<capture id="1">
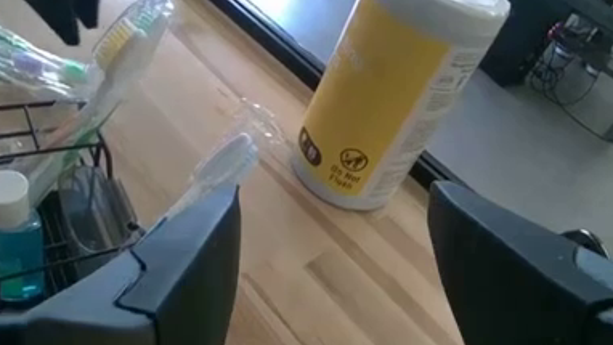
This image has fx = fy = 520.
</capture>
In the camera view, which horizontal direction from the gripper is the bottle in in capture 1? left
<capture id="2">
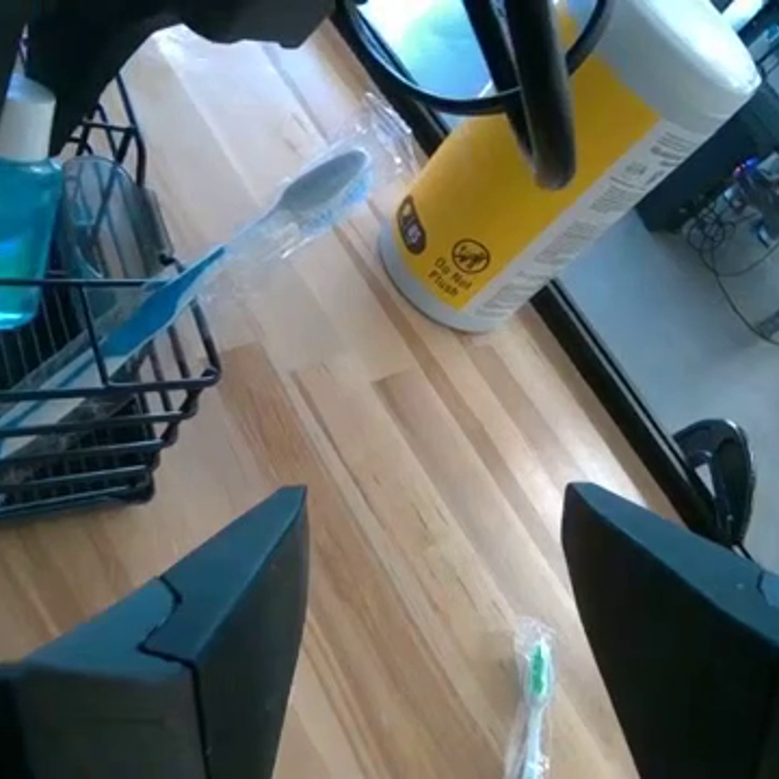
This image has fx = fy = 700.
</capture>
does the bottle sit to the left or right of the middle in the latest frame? left
